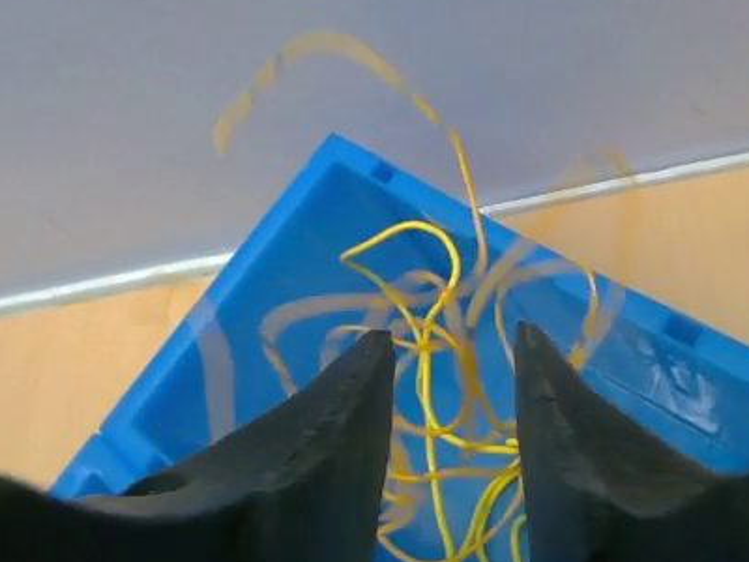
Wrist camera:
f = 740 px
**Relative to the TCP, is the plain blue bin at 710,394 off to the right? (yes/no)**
Yes

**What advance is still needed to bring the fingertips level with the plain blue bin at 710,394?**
Approx. 43 mm

